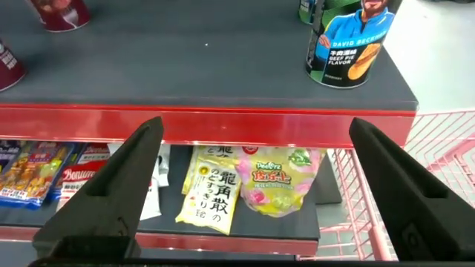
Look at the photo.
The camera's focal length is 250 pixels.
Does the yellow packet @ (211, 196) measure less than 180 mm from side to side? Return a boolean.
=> True
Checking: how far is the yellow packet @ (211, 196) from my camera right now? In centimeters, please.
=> Roughly 58.7 cm.
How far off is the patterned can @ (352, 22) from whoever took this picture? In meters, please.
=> About 0.192 m from the camera.
